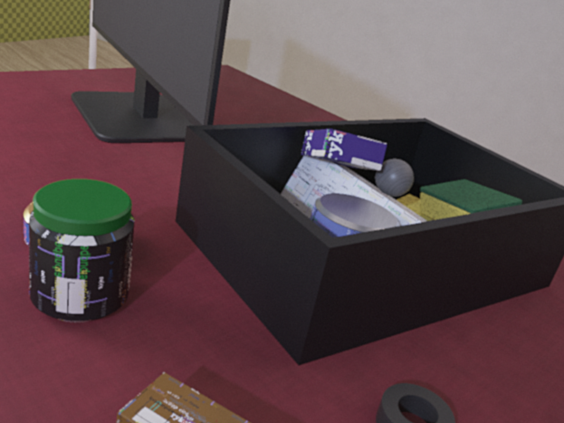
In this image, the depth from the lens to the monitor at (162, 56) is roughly 32.1 inches.
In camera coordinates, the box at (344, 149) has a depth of 24.4 inches.
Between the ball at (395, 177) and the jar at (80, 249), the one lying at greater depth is the ball.
